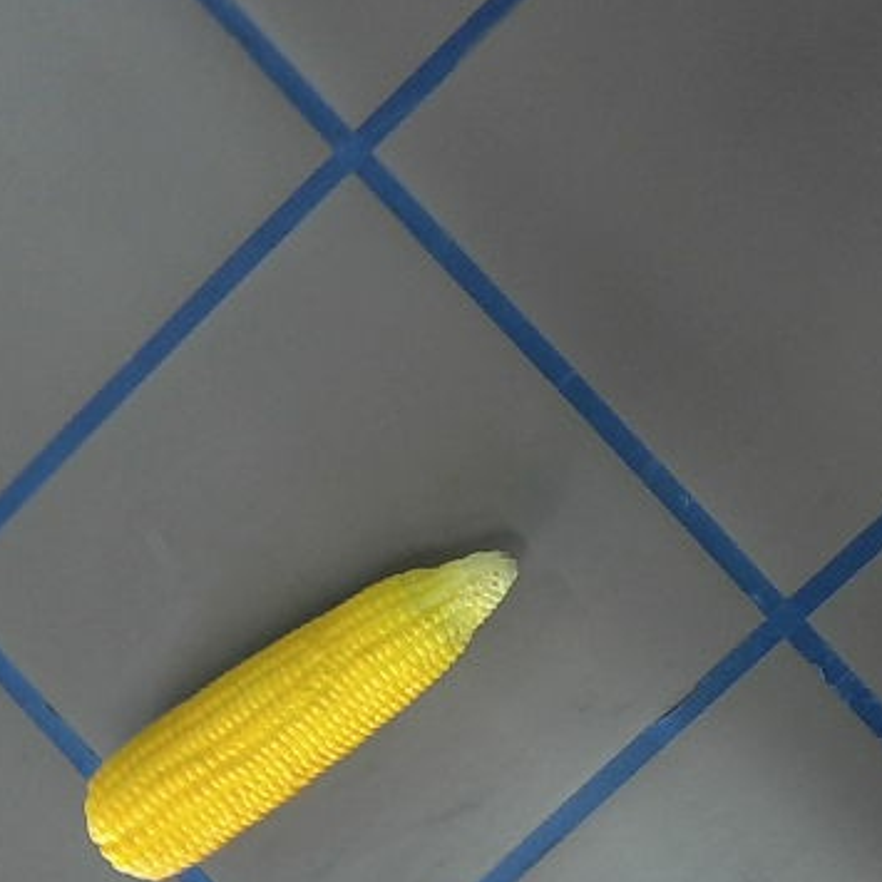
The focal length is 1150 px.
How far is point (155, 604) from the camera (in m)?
0.45
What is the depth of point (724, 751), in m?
0.44
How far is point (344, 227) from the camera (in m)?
0.43
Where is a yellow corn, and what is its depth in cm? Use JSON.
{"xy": [239, 749], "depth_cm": 41.3}
